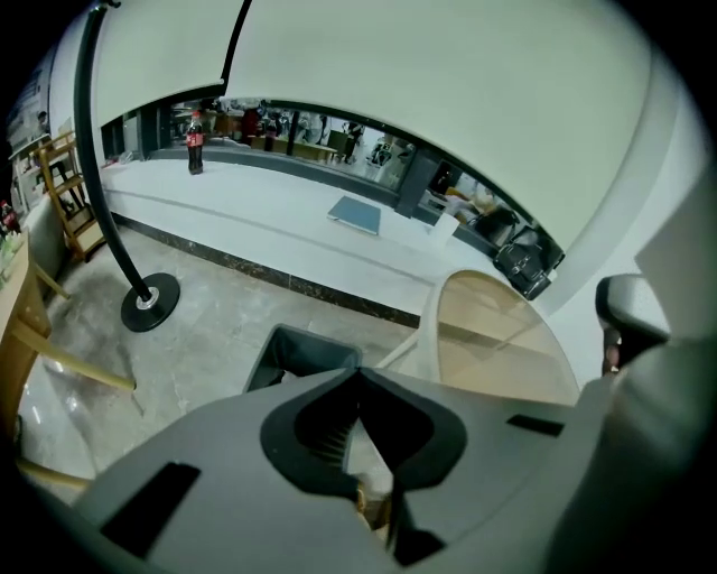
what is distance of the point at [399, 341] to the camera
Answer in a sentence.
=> I'd estimate 0.712 m.
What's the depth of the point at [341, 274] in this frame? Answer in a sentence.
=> I'd say 0.607 m.
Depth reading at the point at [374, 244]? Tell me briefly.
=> 0.490 m.
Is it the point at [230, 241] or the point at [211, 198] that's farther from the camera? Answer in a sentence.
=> It would be the point at [230, 241].
